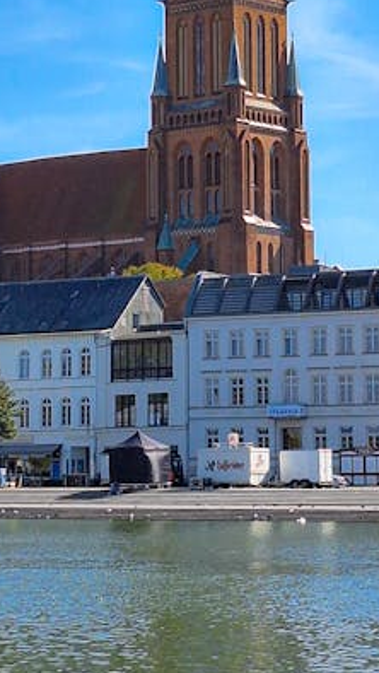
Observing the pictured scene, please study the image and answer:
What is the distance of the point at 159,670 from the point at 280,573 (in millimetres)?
23271

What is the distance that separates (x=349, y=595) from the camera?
48592 millimetres

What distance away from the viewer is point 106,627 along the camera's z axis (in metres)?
40.6

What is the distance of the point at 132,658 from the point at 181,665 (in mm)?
1374

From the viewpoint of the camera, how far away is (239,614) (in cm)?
4346

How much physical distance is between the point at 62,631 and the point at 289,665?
7.27 m

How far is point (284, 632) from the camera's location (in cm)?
3957

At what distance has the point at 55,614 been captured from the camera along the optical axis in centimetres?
4386

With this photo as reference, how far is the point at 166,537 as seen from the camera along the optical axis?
7815 centimetres

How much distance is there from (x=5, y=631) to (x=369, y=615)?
796cm

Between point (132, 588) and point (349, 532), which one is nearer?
point (132, 588)

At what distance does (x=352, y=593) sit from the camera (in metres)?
49.1

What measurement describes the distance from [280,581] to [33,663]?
63.9 ft

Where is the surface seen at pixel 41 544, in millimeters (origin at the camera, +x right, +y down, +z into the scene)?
(-5254, 7374, 74449)

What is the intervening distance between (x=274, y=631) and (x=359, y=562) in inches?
829

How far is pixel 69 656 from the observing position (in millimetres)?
35293

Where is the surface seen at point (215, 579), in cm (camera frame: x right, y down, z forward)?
(67, 621, 5374)

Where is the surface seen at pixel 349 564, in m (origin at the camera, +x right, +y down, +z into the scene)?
(4.52, 6.46, 59.86)

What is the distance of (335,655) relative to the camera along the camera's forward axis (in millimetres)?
35612
